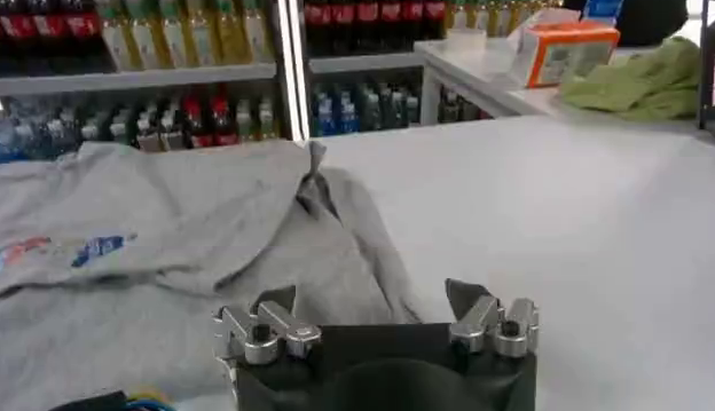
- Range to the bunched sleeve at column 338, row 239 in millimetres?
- Approximately 298 mm.
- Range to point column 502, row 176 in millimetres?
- Approximately 384 mm.
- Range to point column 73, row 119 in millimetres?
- Approximately 1136 mm.
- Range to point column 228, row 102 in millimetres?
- Approximately 1234 mm.
